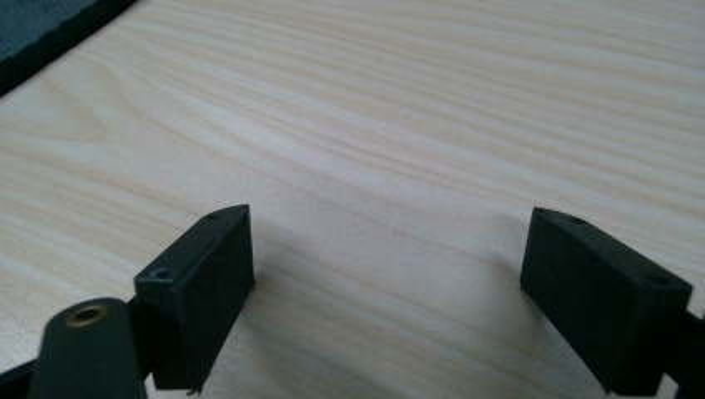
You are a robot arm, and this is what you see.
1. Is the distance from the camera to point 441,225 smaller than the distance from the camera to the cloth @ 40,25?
Yep
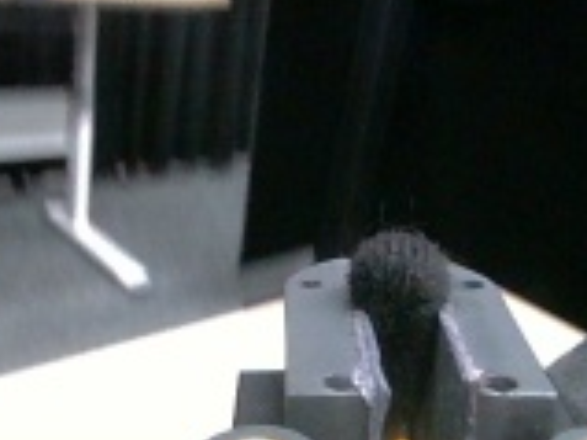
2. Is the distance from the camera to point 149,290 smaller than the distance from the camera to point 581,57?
Nope
